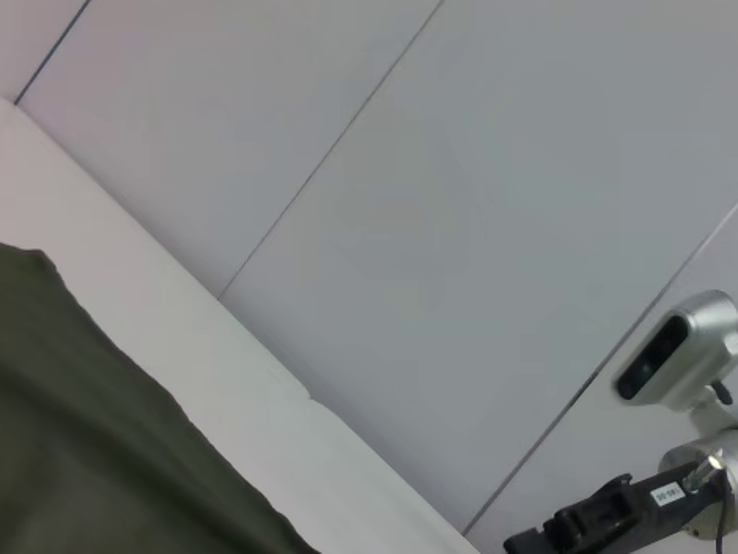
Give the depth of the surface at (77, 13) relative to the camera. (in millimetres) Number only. 1191
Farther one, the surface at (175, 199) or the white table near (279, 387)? surface at (175, 199)
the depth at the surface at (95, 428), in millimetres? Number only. 527
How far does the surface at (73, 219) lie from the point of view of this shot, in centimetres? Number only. 93.6
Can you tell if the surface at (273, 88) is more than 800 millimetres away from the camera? yes
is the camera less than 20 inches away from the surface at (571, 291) no
